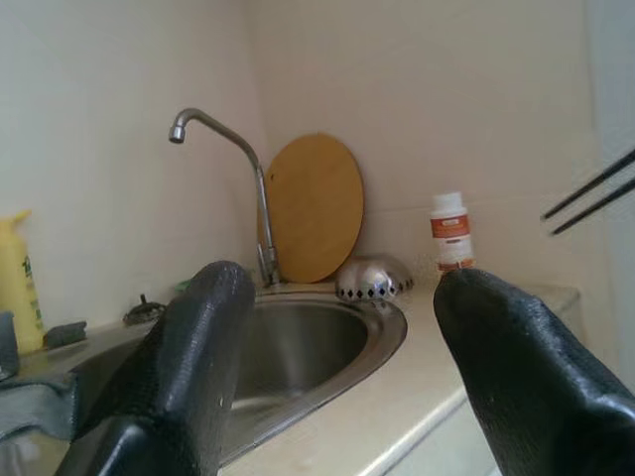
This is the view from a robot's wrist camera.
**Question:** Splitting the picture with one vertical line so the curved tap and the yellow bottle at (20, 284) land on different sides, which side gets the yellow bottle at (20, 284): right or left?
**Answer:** left

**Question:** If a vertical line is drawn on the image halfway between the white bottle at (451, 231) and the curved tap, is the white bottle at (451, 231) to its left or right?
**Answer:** right

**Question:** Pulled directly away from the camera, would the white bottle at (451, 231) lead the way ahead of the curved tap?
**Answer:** no

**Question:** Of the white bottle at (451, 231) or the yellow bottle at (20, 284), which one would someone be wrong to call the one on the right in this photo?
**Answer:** the yellow bottle

